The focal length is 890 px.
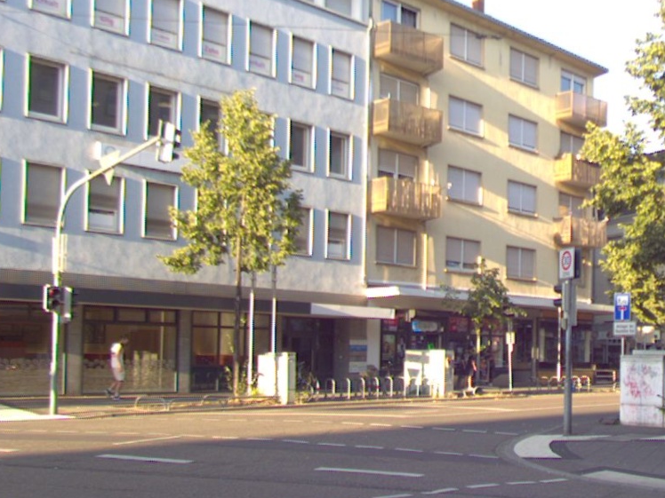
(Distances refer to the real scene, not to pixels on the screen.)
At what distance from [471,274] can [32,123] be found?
19.1 meters

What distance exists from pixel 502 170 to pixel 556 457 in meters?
28.5

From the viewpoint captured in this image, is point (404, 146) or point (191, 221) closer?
point (191, 221)

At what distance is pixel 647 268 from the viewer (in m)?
22.2

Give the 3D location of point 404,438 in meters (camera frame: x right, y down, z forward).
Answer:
(1.41, 3.55, 17.02)

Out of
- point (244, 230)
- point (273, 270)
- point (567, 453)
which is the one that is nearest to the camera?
point (567, 453)

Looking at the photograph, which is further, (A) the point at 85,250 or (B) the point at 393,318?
(B) the point at 393,318

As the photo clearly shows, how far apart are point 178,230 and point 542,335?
63.7ft

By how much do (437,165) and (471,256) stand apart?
4.23 metres

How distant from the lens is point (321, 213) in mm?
34117

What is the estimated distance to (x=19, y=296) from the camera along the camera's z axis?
25552mm

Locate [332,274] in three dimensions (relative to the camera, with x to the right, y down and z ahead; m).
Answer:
(0.12, 0.95, 34.27)

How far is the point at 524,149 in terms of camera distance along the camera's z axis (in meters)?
42.1

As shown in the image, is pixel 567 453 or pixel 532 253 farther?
pixel 532 253

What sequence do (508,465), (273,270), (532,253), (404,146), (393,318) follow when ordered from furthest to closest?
(532,253) > (404,146) > (393,318) > (273,270) > (508,465)

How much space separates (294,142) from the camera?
36069 mm

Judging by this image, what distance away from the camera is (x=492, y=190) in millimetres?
40319

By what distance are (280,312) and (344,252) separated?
512 centimetres

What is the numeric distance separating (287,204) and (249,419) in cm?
1197

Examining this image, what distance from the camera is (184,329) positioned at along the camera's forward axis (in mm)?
30320

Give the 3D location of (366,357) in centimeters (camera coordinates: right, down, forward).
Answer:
(139, 412, 3495)

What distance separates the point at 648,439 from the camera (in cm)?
1588

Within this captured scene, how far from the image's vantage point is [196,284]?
30763 millimetres
